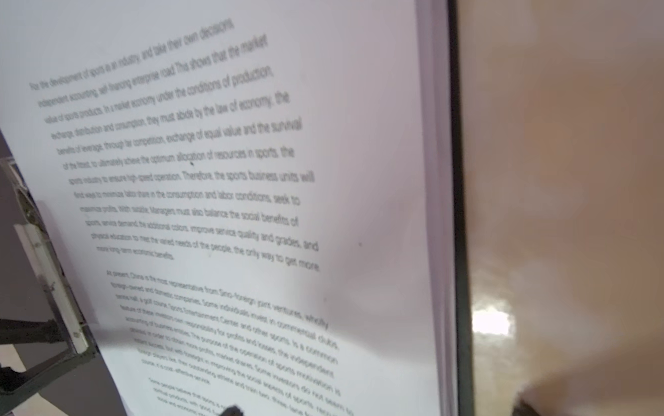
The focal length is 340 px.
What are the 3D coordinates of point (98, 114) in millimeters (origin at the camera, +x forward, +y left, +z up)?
(145, 88, 33)

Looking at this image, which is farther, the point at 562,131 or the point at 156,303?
the point at 156,303

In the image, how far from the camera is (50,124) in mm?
169

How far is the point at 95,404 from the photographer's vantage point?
0.297 meters

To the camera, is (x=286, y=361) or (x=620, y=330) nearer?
(x=620, y=330)

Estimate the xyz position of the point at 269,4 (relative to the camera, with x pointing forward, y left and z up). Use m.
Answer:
(0.087, 0.014, 0.045)

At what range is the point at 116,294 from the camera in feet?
0.628

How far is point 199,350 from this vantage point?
164mm

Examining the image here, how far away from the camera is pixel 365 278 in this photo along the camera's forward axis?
0.323 feet

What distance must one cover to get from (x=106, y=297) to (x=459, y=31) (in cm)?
21.3

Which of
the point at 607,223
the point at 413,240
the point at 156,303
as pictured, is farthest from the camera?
the point at 156,303

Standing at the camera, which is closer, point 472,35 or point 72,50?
point 472,35

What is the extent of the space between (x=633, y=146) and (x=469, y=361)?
2.52 inches

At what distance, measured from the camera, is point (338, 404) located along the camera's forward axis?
0.123 metres

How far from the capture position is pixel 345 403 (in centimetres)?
12.0

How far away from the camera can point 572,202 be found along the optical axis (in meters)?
0.066

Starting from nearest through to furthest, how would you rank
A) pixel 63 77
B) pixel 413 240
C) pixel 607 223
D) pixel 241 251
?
pixel 607 223, pixel 413 240, pixel 241 251, pixel 63 77

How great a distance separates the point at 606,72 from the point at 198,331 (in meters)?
0.167

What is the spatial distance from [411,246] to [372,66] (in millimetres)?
42

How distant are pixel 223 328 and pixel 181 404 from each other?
0.271 ft

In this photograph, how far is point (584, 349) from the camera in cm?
7.1

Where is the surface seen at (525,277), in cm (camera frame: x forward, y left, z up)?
(7.5, -4.7, -1.6)

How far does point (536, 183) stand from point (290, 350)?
101 millimetres
